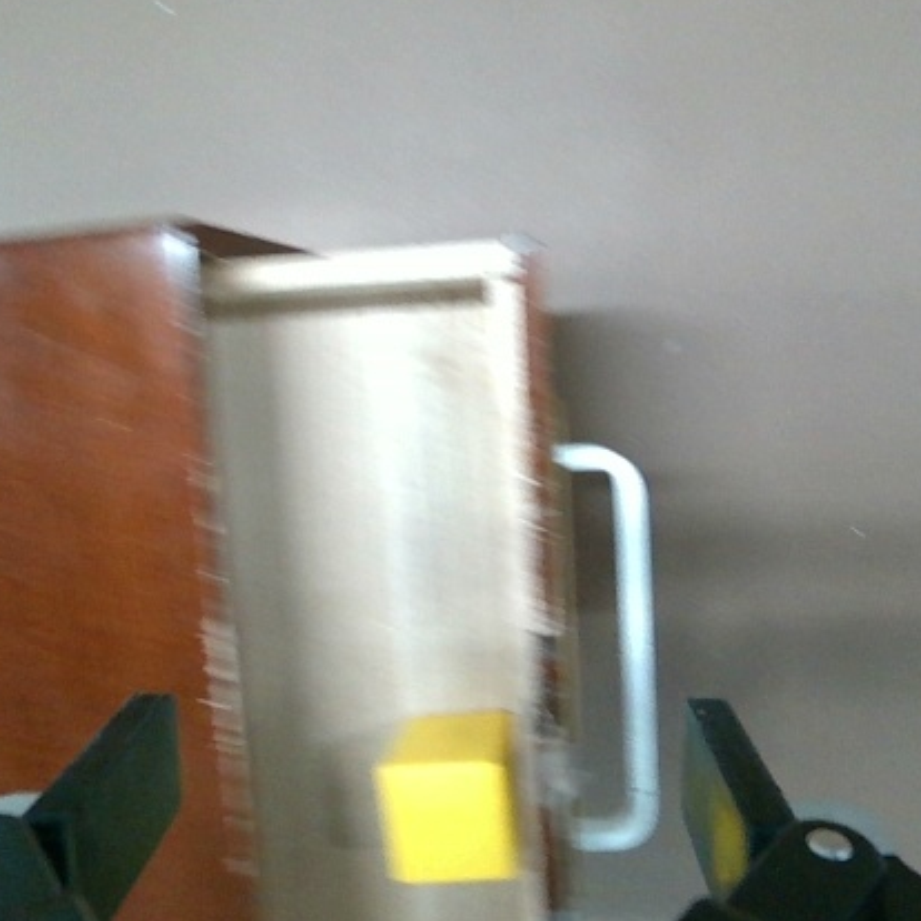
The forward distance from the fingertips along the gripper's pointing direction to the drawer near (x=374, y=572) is 21.3 cm.
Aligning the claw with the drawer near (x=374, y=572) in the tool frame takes 3.3 cm left and 3.0 cm down.
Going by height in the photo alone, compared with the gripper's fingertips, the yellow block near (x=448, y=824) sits lower.
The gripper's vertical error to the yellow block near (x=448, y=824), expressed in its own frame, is 12.2 cm down.
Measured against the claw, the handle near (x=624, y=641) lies right.
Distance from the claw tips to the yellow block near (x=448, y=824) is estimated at 21.1 cm.
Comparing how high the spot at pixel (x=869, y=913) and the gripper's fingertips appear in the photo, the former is lower.
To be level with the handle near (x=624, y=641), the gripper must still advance 32.6 cm.
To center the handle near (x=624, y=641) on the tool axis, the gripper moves 9.8 cm right and 10.3 cm down.
